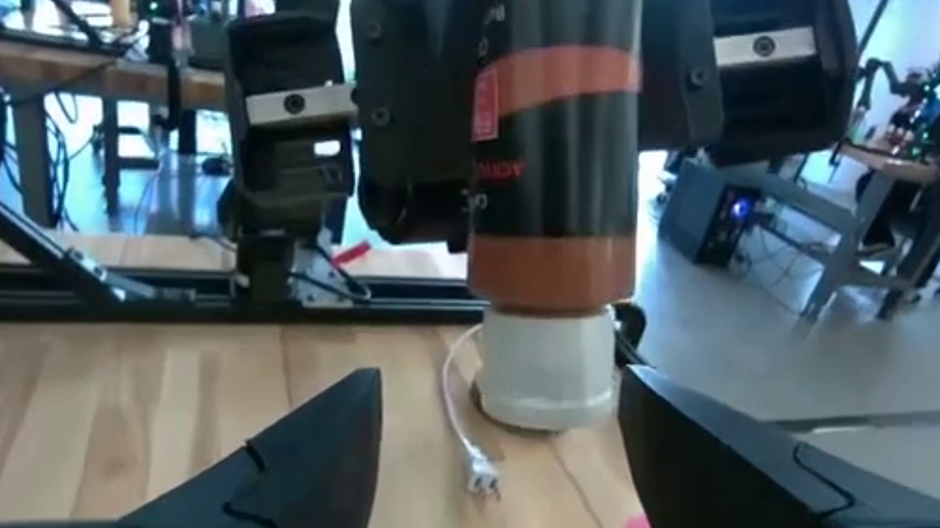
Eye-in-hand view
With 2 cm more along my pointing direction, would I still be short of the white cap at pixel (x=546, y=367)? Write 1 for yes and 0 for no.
0

